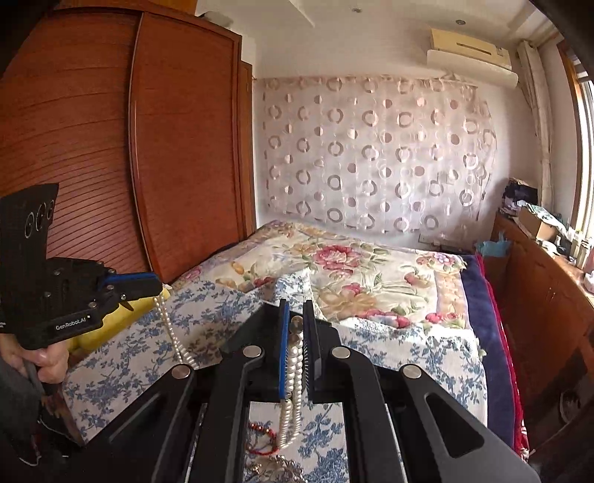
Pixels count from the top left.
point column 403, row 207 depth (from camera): 1.91 m
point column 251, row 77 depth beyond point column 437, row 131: 0.39 m
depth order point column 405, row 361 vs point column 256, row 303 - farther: Point column 256, row 303
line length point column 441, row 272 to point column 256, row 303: 1.08 m
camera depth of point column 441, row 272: 1.08 m
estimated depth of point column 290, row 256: 1.29 m
